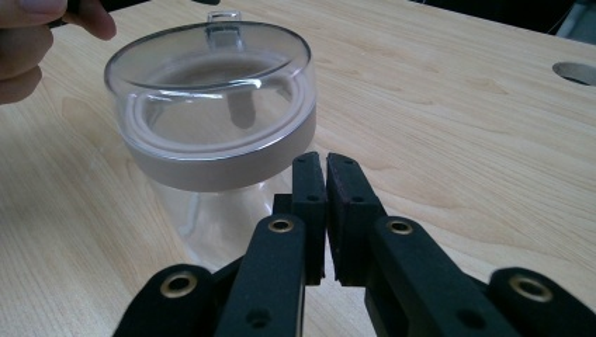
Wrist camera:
### Guess how far the spot at (328, 25) is from the lens. (in mm) No need to be exact. Just the number.
399

### What is the distance between the spot at (537, 212) and the spot at (449, 174), measured point to point (mm)? No need to be exact. Just the number.
56

### So how far away from us is the spot at (560, 153) in this picture (mm)? No need to be exact. Just the number.
229

### What's the camera depth reading for the spot at (34, 173) (mm)? No need to be exact. Just the number.
222

### Let me know the depth of the spot at (537, 212). (in mm) No need to be exact. Just the number.
192

### Q: distance between the spot at (328, 25) and the spot at (411, 124) (mm)? No need to be exact. Just the number.
215

